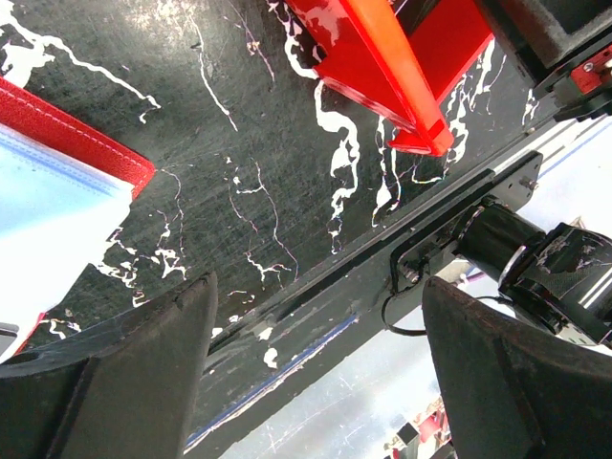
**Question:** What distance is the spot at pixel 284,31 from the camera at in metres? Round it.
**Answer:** 0.19

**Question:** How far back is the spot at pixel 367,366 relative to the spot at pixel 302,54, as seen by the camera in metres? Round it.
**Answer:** 0.27

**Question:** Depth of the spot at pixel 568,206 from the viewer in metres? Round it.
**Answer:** 0.56

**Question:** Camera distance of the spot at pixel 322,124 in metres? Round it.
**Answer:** 0.23

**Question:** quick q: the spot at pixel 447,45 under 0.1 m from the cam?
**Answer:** No

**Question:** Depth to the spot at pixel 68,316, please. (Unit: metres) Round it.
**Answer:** 0.21

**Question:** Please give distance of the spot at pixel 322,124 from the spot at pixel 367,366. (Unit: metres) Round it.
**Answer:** 0.32

